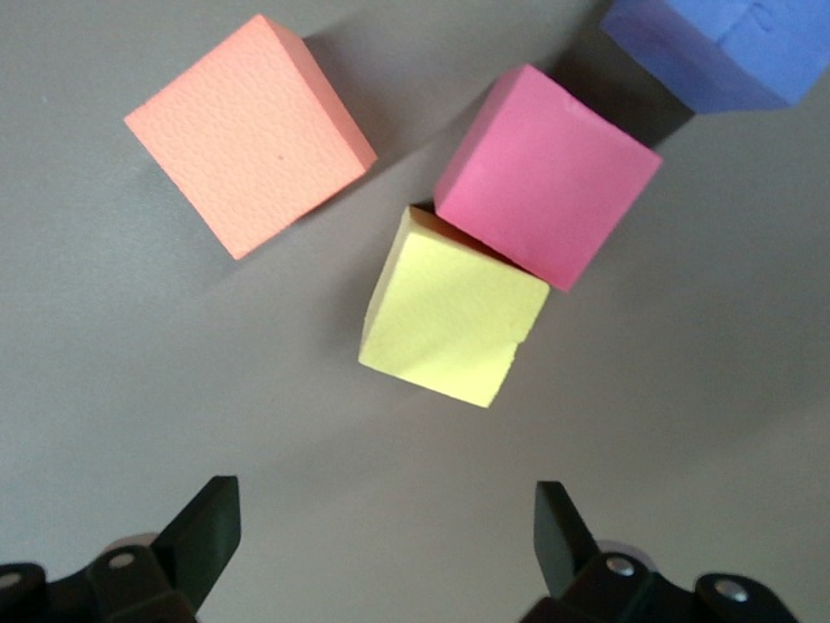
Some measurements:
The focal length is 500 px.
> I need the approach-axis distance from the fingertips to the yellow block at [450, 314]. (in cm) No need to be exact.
4 centimetres.
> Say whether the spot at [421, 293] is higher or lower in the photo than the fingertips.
Higher.
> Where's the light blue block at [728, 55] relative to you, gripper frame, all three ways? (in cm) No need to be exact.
Right by 11 centimetres, up by 15 centimetres, forward by 2 centimetres.
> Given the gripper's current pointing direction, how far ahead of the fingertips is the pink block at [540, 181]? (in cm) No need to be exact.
3 centimetres.
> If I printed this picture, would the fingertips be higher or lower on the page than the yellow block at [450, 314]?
Lower.
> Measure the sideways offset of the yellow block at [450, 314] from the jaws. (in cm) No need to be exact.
Right by 2 centimetres.
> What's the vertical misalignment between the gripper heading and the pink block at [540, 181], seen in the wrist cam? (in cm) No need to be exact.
Up by 11 centimetres.
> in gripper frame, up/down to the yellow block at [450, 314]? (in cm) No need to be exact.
Up by 6 centimetres.
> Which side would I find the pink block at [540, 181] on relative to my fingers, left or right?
Right.
